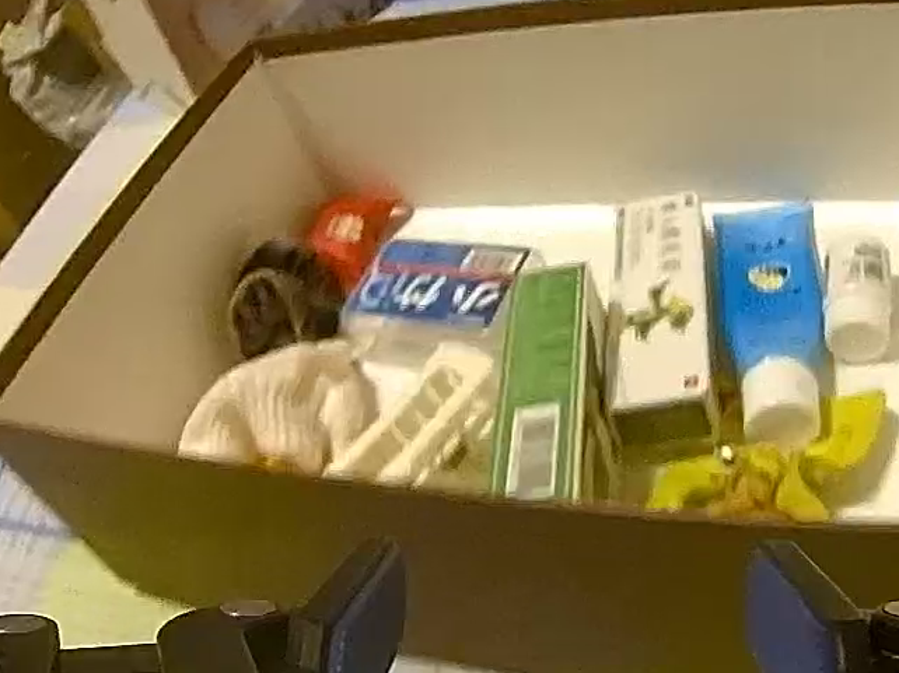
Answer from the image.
Measured side to side, is the blue hand cream tube larger than 4 inches? Write 1 for yes and 0 for no.
0

depth from camera for the blue hand cream tube
(in inches) Answer in a sentence.
The z-distance from the camera to the blue hand cream tube is 17 inches.

